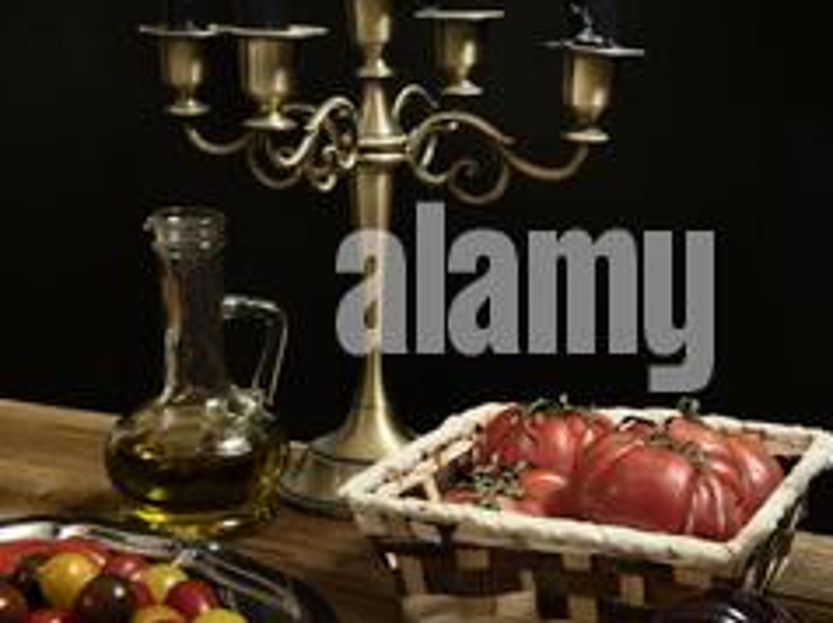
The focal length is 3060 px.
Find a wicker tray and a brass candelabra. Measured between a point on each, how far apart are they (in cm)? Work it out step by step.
Wicker tray: at (558, 551), depth ≈ 132.8 cm
Brass candelabra: at (376, 159), depth ≈ 159.0 cm
Offset in the image plane ≈ 20.7 cm
Depth offset = 159.0 − 132.8 = 26.2 cm
Distance = √(offset in the image plane² + depth offset²) = √(20.7² + 26.2²) = 33.4 cm
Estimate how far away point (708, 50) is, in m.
1.77
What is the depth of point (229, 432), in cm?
153.5
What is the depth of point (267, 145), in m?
1.57
